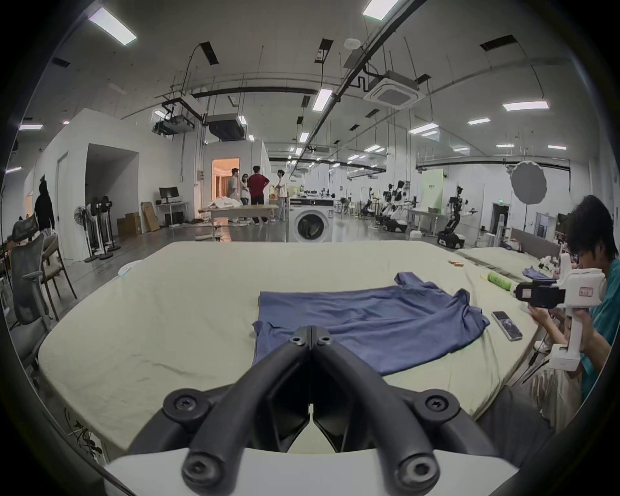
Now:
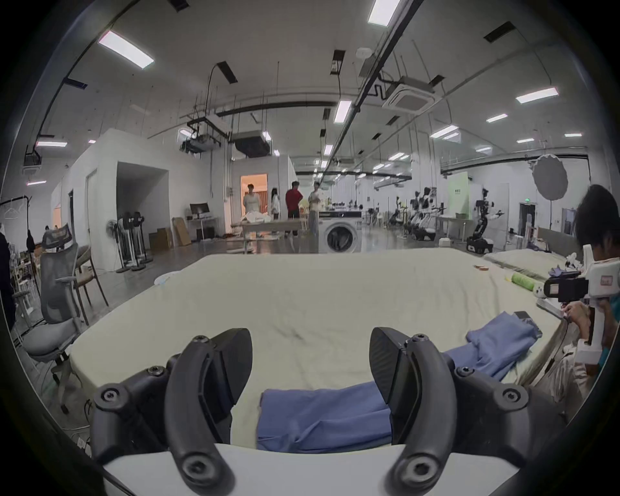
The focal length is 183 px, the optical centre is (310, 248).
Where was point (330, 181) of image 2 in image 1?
[303, 168]
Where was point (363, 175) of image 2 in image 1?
[337, 165]
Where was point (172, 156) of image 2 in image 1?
[144, 137]
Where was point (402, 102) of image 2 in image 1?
[384, 96]
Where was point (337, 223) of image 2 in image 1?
[309, 211]
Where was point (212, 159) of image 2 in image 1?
[184, 141]
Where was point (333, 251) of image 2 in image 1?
[303, 239]
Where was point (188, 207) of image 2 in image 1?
[157, 191]
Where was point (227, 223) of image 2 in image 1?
[196, 208]
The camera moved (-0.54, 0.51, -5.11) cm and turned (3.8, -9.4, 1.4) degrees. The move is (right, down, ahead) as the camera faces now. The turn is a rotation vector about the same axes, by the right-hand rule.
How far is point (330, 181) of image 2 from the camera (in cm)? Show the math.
In image 1: (303, 168)
Lens distortion: small
With the camera's turn undone = (303, 168) rotated by (-3.8, 9.4, -1.4) degrees = (331, 181)
Disparity in x = 331 - 330 = 1 px, too small to triangulate
Depth by eye ~ 803.1 cm
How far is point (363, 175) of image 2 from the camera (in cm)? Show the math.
In image 1: (337, 165)
Lens distortion: too large to triangulate
Depth by eye ~ 794.7 cm
